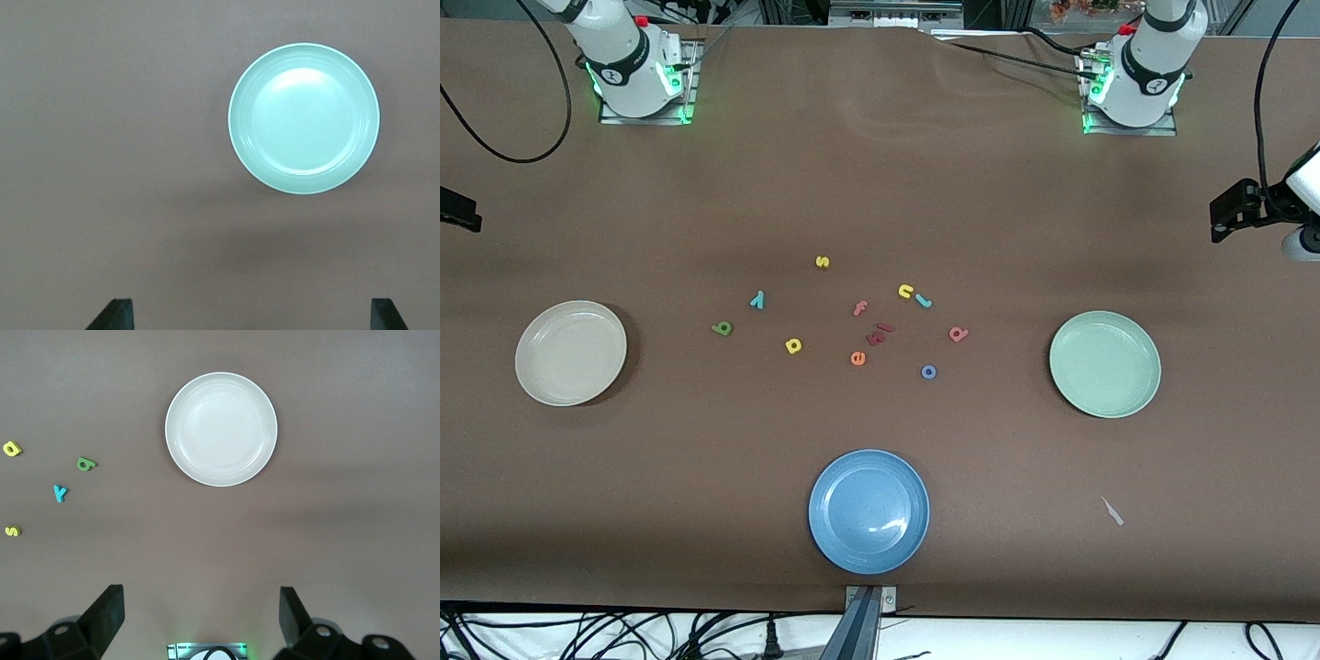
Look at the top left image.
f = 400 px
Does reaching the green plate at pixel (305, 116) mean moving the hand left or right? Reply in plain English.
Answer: Should be right.
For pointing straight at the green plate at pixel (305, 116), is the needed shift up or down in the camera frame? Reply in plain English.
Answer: Direction: up.
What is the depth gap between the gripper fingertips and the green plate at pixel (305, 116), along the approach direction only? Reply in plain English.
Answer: About 389 mm along the axis.
